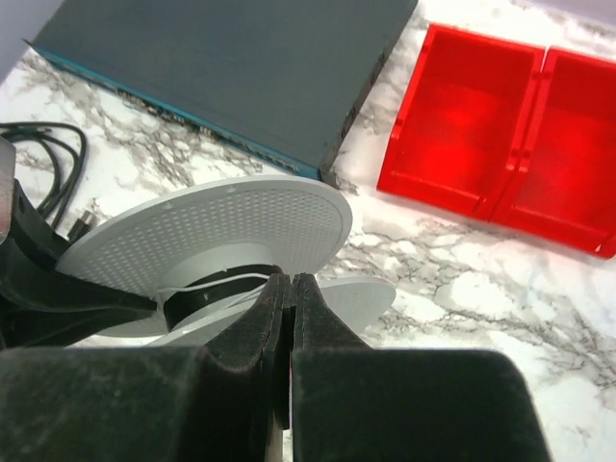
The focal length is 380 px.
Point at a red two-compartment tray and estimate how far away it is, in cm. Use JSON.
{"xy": [481, 124], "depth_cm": 44.5}
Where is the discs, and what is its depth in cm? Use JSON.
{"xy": [221, 231], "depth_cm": 20.8}
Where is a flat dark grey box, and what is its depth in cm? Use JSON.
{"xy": [242, 67], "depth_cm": 45.8}
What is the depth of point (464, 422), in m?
0.030
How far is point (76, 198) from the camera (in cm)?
49.2
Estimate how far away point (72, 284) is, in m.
0.191
